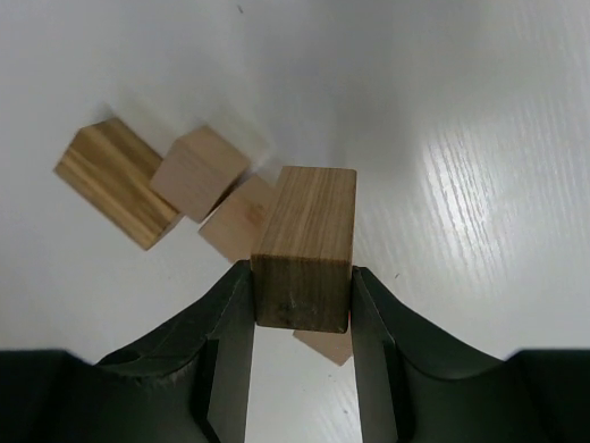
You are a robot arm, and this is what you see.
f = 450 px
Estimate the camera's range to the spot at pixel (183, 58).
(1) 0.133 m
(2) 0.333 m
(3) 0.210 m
3
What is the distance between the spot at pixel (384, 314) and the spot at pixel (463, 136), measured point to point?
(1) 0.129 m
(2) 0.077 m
1
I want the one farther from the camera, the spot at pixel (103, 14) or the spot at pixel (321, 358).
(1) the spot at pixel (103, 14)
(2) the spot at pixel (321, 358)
2
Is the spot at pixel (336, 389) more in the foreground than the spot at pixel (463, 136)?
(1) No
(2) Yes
1
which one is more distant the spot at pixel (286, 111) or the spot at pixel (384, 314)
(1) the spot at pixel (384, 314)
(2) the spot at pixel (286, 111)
2
